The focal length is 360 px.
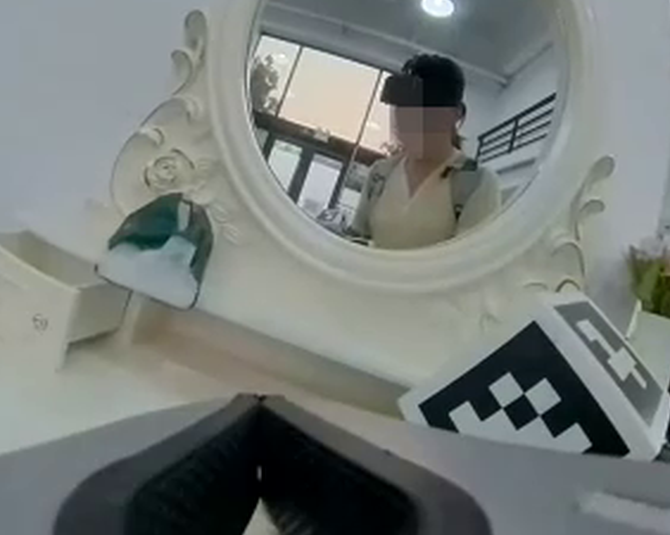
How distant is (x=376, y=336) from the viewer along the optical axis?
45.4 cm

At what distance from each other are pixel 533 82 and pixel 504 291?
0.970 feet

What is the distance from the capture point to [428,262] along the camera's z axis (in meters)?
0.439

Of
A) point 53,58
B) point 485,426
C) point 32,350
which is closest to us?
point 485,426

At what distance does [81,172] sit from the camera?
41.2 centimetres

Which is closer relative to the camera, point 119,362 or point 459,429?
point 459,429

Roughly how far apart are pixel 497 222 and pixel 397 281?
14.7cm

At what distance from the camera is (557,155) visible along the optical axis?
17.49 inches

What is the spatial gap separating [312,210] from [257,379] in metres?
0.222

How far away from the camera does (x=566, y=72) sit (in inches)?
17.66

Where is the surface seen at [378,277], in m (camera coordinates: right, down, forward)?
(0.053, 0.012, 0.439)

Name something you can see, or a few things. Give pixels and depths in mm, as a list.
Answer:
- small white drawer (39,291): 227 mm
- green packet (157,248): 255 mm

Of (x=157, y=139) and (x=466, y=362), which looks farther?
(x=157, y=139)

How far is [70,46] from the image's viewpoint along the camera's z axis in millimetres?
394

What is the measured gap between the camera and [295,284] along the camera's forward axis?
44.2 cm

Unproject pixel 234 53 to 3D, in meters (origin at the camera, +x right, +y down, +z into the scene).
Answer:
(-0.123, -0.280, 0.406)

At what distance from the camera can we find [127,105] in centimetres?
40.7

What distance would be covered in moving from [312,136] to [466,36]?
27.5cm
